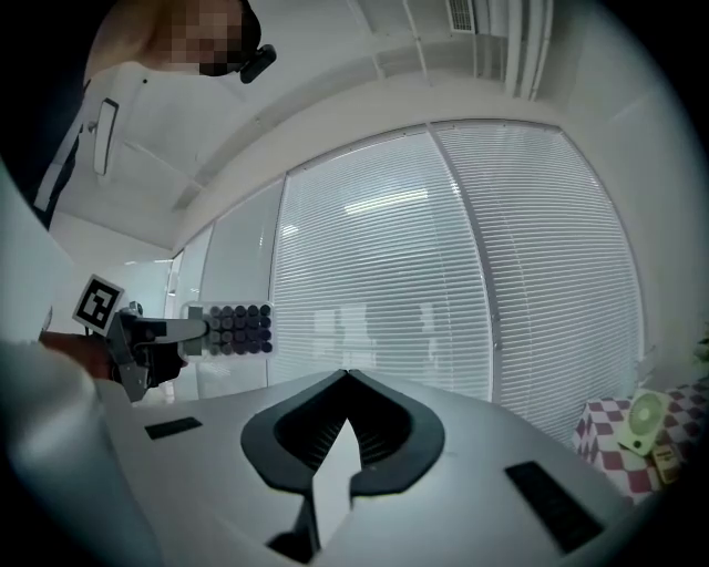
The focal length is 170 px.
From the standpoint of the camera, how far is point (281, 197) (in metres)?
1.04

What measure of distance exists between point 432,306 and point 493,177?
700 millimetres

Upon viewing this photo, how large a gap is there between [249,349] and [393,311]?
52.7 cm

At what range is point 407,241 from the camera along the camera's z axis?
685 millimetres

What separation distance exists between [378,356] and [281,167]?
1.50 m

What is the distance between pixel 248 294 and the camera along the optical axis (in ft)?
3.17

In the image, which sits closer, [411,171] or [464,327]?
[464,327]

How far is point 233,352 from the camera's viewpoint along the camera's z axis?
0.22m

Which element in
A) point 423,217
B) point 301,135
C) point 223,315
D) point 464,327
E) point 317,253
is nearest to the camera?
point 223,315

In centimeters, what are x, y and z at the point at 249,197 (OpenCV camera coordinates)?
(-92.1, -77.1, 121.6)

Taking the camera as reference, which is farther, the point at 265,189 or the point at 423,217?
the point at 265,189

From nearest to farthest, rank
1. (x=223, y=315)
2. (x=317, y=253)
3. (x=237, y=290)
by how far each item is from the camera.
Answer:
(x=223, y=315) < (x=317, y=253) < (x=237, y=290)

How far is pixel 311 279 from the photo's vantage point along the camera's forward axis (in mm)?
814

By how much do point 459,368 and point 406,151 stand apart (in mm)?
1102

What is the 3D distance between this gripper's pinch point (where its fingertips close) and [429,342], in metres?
0.58

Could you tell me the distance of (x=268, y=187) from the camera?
3.729 ft

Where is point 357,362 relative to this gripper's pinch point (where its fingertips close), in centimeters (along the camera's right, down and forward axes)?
(1.3, 26.5, 55.3)

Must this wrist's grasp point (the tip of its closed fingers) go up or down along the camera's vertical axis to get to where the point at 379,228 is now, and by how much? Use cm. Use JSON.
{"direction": "up", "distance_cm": 31.7}

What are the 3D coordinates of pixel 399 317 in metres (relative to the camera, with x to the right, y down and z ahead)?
(0.172, 0.123, 0.641)

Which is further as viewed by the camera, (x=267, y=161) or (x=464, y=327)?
(x=267, y=161)

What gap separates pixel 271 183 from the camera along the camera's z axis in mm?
1131

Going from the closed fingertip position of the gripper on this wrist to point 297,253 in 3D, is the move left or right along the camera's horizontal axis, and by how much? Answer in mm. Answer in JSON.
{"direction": "left", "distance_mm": 313}

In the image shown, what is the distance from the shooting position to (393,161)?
2.591 feet

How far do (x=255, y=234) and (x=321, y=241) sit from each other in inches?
23.79

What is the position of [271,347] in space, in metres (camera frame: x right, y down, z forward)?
(-0.141, 0.103, 0.257)

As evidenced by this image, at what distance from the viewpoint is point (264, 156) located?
130.6 cm

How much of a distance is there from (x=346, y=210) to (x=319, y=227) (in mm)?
168
